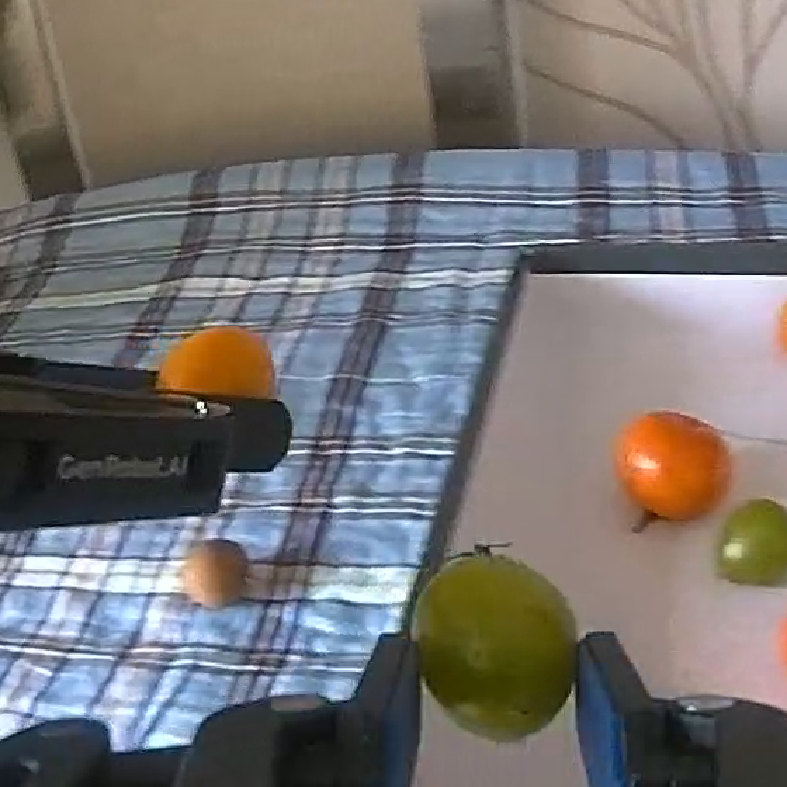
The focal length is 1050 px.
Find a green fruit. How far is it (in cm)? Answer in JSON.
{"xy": [492, 627], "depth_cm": 14.2}
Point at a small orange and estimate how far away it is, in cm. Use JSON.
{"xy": [219, 360], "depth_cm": 26.0}
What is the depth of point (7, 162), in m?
0.745
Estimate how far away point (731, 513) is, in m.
0.324
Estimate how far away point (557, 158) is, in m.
0.597
